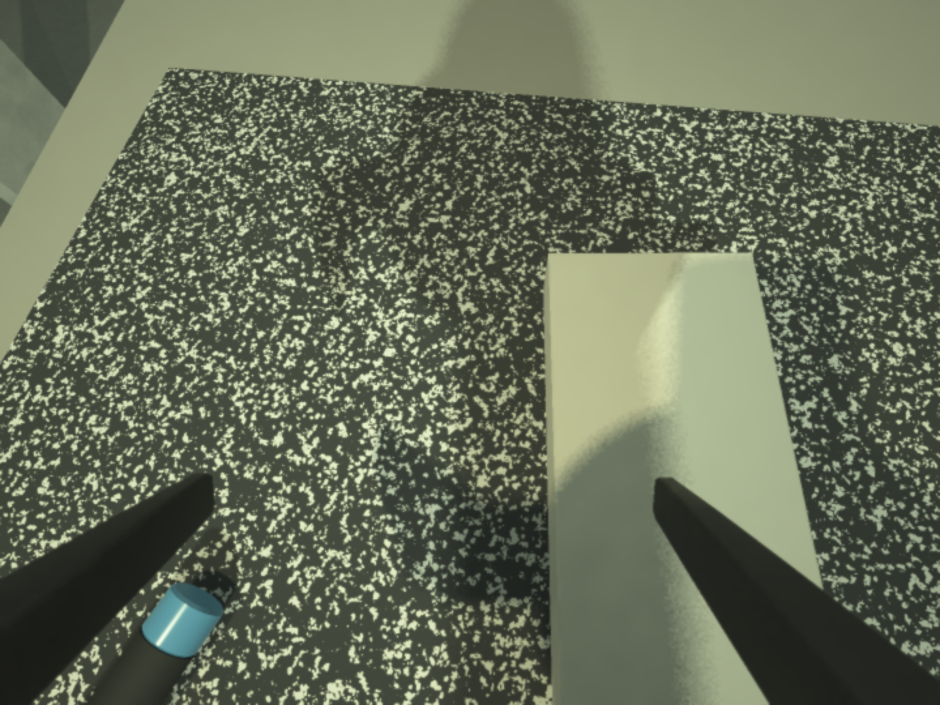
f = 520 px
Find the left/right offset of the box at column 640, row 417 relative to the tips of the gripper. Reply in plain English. 2.4 in to the right to line up with the box at column 640, row 417.
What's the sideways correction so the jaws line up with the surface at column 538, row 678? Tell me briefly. Looks like 1.1 in to the right.
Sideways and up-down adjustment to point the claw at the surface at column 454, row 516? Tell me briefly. 0.1 in to the right and 1.5 in down, roughly.
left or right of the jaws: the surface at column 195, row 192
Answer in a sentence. Pretty sure it's left.
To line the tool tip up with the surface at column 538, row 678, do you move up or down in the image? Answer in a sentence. Shift down, then it points at the surface at column 538, row 678.
